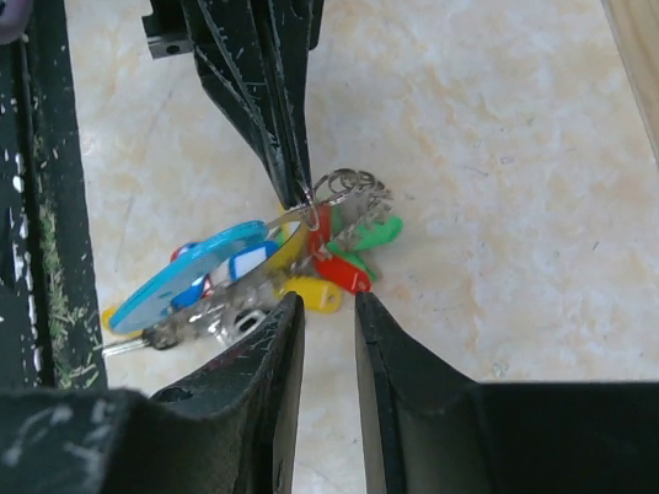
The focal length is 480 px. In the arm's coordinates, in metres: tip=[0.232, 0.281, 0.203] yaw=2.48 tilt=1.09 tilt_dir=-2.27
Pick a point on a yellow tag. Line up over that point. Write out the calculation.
Yellow tag: pixel (321, 294)
Where the gripper would land: (316, 323)
Offset right in the image ≈ 0.002 m
Offset up in the image ≈ 0.020 m
Image right, in the arm's axes = (cos(yaw), sin(yaw)) = (cos(2.48), sin(2.48)) = (-0.789, 0.614)
Image up, in the arm's axes = (-sin(yaw), cos(yaw)) = (-0.614, -0.789)
Move = offset right * image right + offset up * image up = 0.002 * (-0.789, 0.614) + 0.020 * (-0.614, -0.789) = (-0.014, -0.015) m
Goal = tip + move = (0.232, 0.281) + (-0.014, -0.015) = (0.218, 0.266) m
Distance to move = sqrt((-0.014)^2 + (-0.015)^2) = 0.021 m
Lined up to begin with (within 0.02 m)? 0.021 >= 0.02, so no
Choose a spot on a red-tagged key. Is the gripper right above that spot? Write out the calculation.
Red-tagged key: pixel (339, 272)
Where the gripper would land: (316, 323)
Offset right in the image ≈ 0.014 m
Offset up in the image ≈ 0.034 m
Image right, in the arm's axes = (cos(yaw), sin(yaw)) = (cos(2.48), sin(2.48)) = (-0.789, 0.614)
Image up, in the arm's axes = (-sin(yaw), cos(yaw)) = (-0.614, -0.789)
Move = offset right * image right + offset up * image up = 0.014 * (-0.789, 0.614) + 0.034 * (-0.614, -0.789) = (-0.032, -0.018) m
Goal = tip + move = (0.232, 0.281) + (-0.032, -0.018) = (0.200, 0.263) m
Distance to move = sqrt((-0.032)^2 + (-0.018)^2) = 0.037 m
Lined up (within 0.02 m)? 0.037 >= 0.02, so no
